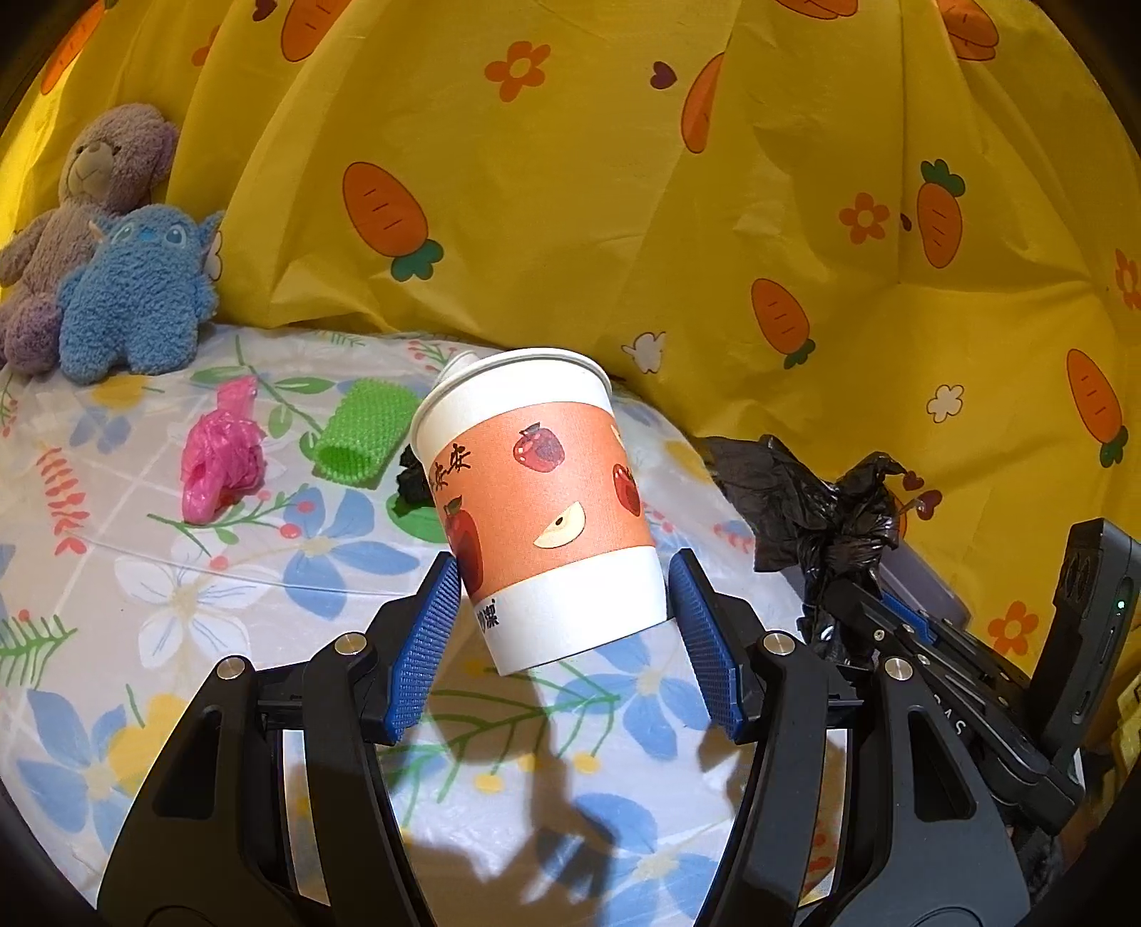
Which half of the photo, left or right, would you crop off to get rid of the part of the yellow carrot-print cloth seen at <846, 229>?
right
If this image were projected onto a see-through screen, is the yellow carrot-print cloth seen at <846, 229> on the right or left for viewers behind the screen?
left
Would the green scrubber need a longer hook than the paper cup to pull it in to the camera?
yes
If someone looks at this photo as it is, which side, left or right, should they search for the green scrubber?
left
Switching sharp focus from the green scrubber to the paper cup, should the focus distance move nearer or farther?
nearer
